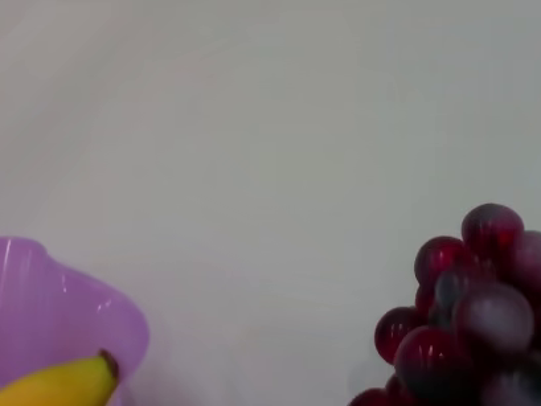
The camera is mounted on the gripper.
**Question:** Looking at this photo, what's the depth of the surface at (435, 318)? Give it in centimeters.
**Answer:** about 22.9 centimeters

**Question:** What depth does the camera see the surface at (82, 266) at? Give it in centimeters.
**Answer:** about 36.2 centimeters

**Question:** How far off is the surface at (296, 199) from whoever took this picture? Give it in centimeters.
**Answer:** about 35.9 centimeters

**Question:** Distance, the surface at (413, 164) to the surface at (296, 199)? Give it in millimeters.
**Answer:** about 54 millimeters

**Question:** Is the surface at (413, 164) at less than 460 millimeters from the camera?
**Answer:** yes

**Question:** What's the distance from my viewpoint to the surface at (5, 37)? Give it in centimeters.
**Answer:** about 58.1 centimeters

